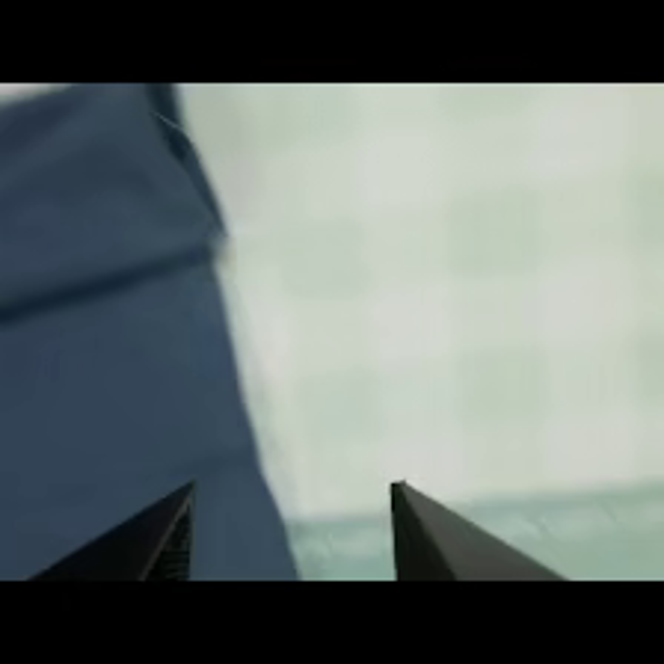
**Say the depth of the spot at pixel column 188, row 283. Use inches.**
13.7 in

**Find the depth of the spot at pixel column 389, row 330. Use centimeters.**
33.8 cm

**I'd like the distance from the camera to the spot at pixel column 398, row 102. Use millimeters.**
322 mm

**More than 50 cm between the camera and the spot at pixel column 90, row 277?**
no

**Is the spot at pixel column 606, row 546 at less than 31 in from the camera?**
yes

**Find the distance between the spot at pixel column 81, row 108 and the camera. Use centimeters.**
33.8 cm

